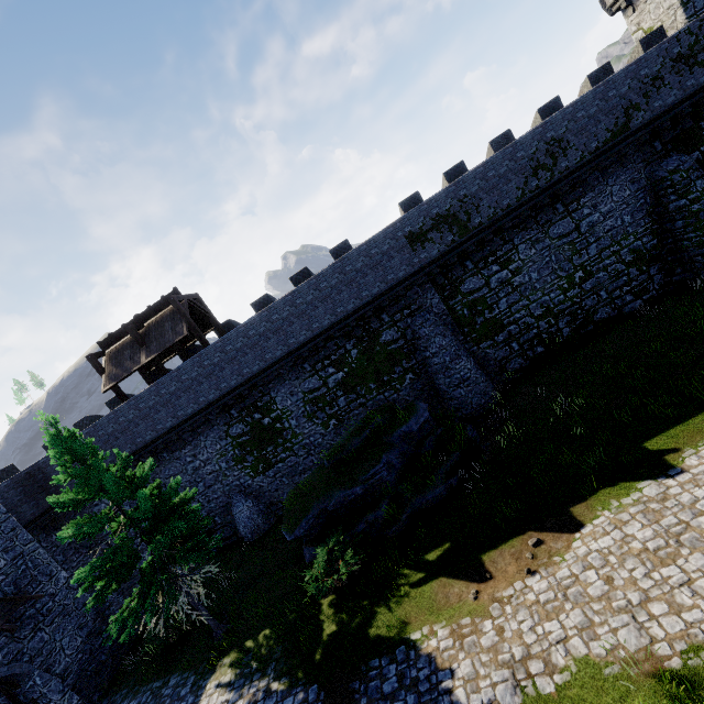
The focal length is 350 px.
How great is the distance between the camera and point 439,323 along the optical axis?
1806cm

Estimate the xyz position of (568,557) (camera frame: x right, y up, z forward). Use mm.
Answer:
(5589, -5305, 9102)

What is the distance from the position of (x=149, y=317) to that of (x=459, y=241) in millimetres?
17711

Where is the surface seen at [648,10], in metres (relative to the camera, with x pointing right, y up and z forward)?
(16.58, 19.10, 19.69)

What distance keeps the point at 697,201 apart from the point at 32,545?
34614 millimetres

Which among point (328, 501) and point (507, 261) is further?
point (507, 261)

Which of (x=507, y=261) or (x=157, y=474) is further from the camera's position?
(x=157, y=474)

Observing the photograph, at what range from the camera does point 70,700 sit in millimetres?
14758

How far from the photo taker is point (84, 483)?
11.9 metres

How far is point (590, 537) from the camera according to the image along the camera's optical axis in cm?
924

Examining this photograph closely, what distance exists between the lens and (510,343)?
1867 centimetres

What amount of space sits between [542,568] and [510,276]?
43.5 ft

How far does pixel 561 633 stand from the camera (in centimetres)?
773

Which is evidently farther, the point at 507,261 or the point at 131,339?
the point at 131,339

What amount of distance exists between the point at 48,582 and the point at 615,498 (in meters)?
23.4

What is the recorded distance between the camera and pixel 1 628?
1379 cm

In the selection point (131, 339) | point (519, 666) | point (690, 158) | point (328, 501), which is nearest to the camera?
point (519, 666)

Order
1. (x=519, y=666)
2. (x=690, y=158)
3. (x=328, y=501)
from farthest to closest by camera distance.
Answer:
1. (x=690, y=158)
2. (x=328, y=501)
3. (x=519, y=666)

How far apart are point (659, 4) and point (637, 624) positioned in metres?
29.2

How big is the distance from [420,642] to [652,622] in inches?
209

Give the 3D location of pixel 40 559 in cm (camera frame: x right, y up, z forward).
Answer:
(-1473, -979, 1662)

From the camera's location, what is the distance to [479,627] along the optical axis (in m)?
8.80

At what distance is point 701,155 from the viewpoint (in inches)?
653
